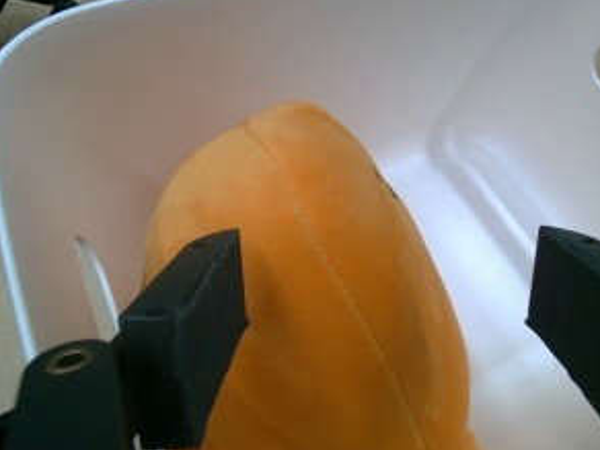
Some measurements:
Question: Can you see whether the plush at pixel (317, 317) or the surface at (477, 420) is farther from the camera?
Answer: the surface at (477, 420)

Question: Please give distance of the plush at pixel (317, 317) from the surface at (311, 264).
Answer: 1.4 cm

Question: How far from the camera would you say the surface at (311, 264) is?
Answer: 11.4 cm

